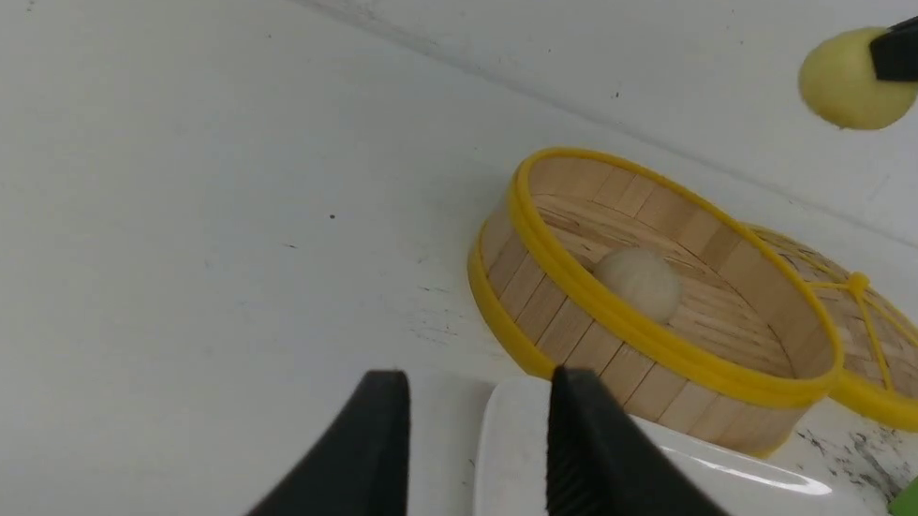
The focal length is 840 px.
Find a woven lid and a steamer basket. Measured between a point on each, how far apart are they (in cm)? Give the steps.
Woven lid: pixel (899, 387), depth: about 61.6 cm
Steamer basket: pixel (720, 373), depth: about 43.6 cm
Offset in the image plane: about 19.2 cm
Depth offset = 61.6 - 43.6 = 18.0 cm
Total distance = sqrt(offset in the image plane^2 + depth offset^2) = sqrt(19.2^2 + 18.0^2) = 26.3 cm
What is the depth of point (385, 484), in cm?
9.1
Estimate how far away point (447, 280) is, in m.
0.50
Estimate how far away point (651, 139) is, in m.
0.90
